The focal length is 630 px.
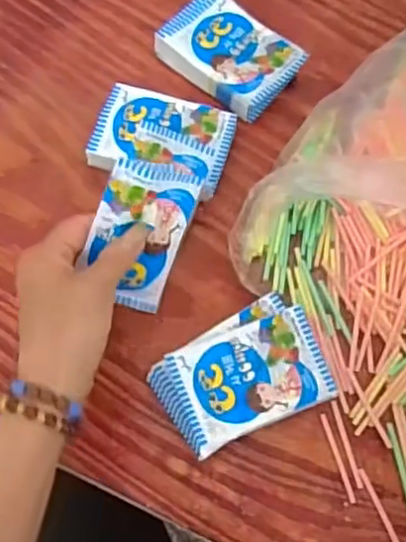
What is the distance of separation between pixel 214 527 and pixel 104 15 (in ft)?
1.459

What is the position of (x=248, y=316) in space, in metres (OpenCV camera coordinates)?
(0.033, 0.033, 0.455)

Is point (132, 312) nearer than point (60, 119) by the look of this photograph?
Yes

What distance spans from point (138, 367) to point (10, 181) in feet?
0.619

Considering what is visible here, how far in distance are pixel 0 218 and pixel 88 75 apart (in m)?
0.150

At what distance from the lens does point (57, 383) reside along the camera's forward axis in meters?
0.355

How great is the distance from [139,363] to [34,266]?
4.52 inches

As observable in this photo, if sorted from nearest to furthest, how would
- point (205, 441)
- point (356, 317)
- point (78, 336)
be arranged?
1. point (78, 336)
2. point (205, 441)
3. point (356, 317)

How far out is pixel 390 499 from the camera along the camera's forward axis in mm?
425

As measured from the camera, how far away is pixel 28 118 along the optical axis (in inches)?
21.44

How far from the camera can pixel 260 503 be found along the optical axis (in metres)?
0.426

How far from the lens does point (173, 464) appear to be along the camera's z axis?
43.8 centimetres

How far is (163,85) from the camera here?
1.812ft

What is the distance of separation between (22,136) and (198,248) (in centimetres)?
18.3

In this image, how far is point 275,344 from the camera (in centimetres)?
44.4

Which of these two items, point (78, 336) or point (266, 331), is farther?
point (266, 331)

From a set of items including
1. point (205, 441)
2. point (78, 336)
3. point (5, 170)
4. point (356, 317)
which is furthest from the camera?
point (5, 170)

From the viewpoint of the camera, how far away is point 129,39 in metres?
0.572

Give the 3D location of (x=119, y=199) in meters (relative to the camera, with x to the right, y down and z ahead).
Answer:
(-0.053, -0.045, 0.403)

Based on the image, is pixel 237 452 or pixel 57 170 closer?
pixel 237 452

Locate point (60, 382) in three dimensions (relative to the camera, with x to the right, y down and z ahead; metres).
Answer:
(-0.080, 0.063, 0.356)

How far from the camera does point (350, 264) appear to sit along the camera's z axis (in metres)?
0.477

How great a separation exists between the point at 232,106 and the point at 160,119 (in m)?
0.063
